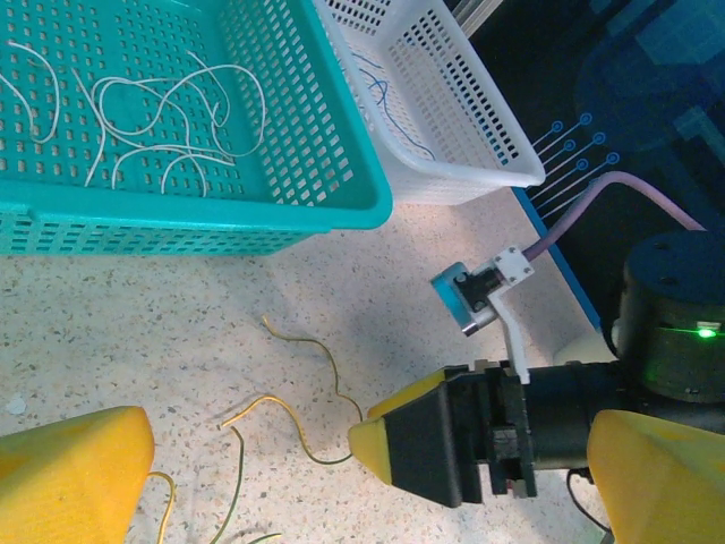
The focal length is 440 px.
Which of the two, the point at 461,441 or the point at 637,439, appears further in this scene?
the point at 461,441

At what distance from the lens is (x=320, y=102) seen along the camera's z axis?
1.101 ft

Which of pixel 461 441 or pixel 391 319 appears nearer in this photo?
pixel 461 441

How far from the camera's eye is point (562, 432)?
0.729ft

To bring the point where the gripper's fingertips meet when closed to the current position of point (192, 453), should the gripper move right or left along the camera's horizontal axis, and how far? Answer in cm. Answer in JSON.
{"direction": "left", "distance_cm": 9.8}

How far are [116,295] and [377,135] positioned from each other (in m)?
0.213

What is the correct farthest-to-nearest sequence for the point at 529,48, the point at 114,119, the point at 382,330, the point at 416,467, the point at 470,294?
the point at 529,48 > the point at 382,330 > the point at 114,119 > the point at 470,294 > the point at 416,467

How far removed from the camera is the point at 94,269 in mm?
266

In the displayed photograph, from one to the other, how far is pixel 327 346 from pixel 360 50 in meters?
0.443

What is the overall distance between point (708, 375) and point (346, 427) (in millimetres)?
218

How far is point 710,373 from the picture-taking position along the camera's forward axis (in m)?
0.183

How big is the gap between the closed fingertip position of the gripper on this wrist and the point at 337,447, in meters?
0.231

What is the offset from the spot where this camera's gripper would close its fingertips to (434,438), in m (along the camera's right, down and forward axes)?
(0.035, 0.049, 0.128)

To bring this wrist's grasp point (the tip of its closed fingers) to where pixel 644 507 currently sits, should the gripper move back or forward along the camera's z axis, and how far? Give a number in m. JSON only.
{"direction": "back", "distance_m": 0.017}

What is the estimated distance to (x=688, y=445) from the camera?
0.073 meters

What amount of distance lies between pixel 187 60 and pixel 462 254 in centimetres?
34.6

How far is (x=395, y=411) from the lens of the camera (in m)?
0.230

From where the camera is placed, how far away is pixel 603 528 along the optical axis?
0.422 metres

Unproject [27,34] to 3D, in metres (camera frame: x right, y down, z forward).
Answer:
(-0.239, -0.169, 0.313)

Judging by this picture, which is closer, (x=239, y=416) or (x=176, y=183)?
(x=239, y=416)

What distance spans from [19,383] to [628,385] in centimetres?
30.3

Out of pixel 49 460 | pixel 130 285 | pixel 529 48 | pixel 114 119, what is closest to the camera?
pixel 49 460

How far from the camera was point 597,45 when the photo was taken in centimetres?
63.7

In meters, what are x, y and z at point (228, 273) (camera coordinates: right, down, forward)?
(-0.097, 0.002, 0.320)

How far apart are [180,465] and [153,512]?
0.026 m

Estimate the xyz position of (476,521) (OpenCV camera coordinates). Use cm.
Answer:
(9.0, 19.7, 34.4)

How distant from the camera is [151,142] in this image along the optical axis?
32.9 centimetres
